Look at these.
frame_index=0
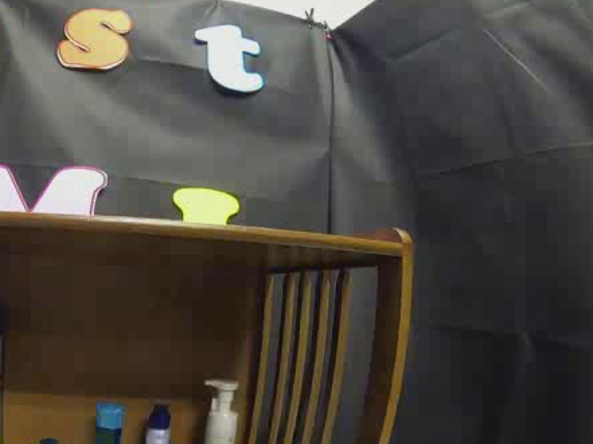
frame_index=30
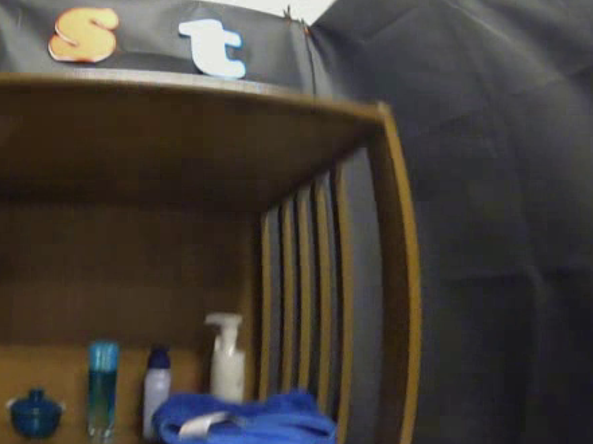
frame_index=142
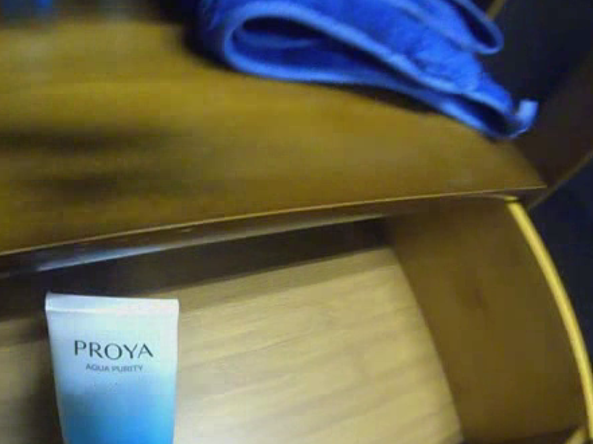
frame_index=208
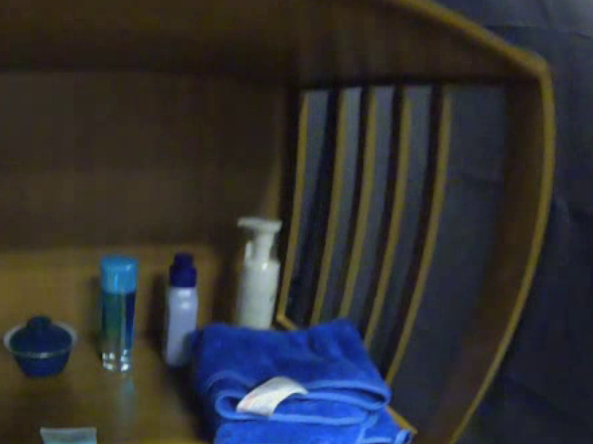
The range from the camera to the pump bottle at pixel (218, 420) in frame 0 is 53.9 cm.
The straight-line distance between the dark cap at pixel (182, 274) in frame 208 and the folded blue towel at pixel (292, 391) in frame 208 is 18.6 cm.
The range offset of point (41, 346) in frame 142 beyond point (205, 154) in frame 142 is 3.7 cm.
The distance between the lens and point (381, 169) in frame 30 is 40.6 cm.
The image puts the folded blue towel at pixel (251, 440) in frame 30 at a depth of 32.4 cm.
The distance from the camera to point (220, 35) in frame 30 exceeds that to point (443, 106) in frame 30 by 26.9 cm.
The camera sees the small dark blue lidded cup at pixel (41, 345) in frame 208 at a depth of 35.2 cm.
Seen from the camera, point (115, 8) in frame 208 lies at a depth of 21.1 cm.
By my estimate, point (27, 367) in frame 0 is 51.0 cm from the camera.
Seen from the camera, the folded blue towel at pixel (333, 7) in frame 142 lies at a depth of 13.8 cm.
